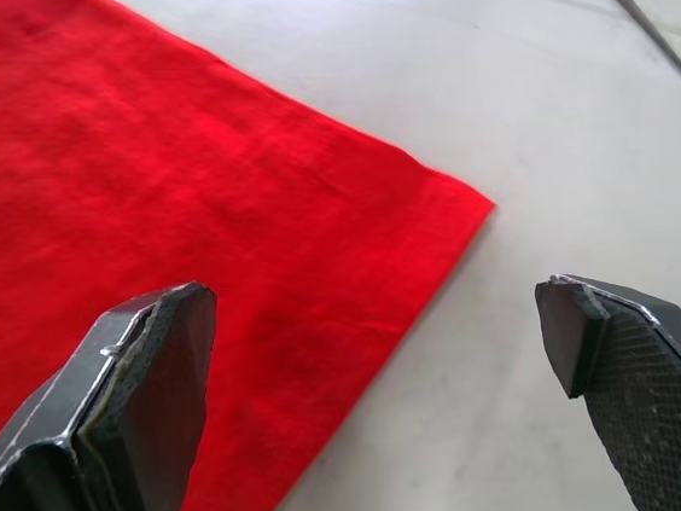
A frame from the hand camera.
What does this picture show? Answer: A robot gripper's two dark jaws are open above a red cloth lying on a pale, smooth surface, with part of a thin dark cable-like object in the top right corner.
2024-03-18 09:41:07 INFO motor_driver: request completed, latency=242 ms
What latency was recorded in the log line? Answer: The recorded latency was 242 ms.
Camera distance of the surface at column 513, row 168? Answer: 16.3 cm
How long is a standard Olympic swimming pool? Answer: A standard Olympic swimming pool is 50 metres long.
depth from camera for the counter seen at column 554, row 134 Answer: 17.2 cm
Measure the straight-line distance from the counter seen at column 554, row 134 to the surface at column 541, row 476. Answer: 11.6 cm
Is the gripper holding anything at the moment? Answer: No, it looks empty.
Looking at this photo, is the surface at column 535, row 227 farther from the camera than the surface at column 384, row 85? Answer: No
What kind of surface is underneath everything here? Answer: It is a smooth, whitish-grey surface with faint marks.
